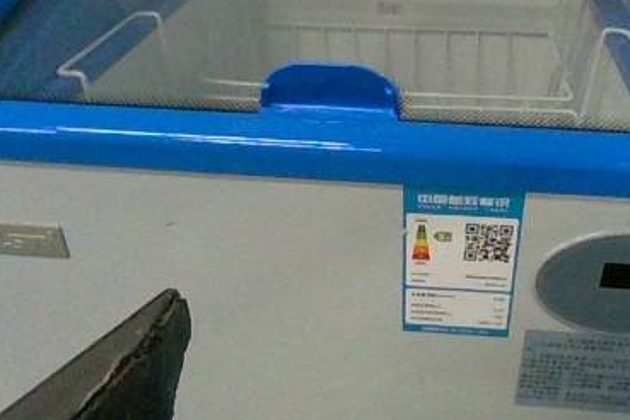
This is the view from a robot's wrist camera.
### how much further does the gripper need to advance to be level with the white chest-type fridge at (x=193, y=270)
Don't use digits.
ten inches

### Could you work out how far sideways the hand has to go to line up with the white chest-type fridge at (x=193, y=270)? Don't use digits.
five inches left

